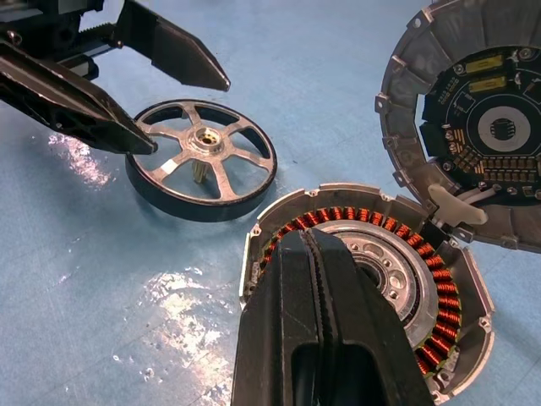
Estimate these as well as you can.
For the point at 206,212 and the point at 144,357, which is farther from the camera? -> the point at 206,212
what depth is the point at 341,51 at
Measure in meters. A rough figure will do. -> 0.35 m
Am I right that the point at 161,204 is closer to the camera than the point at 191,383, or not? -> no
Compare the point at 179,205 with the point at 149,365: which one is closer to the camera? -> the point at 149,365
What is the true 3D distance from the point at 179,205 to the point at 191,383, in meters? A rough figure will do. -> 0.08 m
